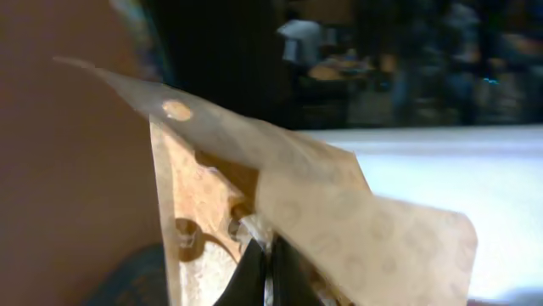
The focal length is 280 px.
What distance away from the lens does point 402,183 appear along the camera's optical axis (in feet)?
1.791

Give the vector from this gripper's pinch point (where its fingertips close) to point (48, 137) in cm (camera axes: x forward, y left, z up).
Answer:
(31.6, 33.6, 5.8)

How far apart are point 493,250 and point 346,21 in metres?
1.101

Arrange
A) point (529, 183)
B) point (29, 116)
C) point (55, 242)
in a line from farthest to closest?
point (529, 183)
point (55, 242)
point (29, 116)

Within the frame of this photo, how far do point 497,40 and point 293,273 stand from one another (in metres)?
1.461

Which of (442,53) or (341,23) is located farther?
(341,23)

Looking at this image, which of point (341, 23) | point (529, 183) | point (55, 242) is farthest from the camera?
point (341, 23)

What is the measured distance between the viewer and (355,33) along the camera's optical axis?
1283 mm

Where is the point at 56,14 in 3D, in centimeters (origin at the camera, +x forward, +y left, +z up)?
(41.2, 32.7, 21.1)

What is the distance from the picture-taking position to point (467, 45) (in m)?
1.143

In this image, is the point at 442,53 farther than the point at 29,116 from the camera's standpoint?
Yes

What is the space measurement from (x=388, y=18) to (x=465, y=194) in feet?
3.251

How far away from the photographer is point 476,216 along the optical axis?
0.519 m

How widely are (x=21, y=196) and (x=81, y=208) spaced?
83mm

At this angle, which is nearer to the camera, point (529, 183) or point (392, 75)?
point (529, 183)

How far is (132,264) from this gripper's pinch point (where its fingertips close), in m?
0.507

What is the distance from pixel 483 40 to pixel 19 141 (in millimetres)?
1499

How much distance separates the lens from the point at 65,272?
441 mm

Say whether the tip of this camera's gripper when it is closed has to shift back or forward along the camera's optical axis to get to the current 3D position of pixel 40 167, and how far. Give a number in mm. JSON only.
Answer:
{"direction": "forward", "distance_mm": 311}

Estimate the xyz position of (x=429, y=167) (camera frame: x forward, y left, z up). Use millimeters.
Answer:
(516, -296, -25)

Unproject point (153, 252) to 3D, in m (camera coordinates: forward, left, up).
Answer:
(0.530, 0.231, -0.190)

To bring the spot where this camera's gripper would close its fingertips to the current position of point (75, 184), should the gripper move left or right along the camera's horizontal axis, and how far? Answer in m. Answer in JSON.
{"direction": "left", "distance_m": 0.321}

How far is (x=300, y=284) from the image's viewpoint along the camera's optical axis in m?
0.063

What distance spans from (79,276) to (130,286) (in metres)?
0.083

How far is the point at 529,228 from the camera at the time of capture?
496mm

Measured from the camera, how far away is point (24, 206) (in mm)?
393

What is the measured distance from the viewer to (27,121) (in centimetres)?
39.0
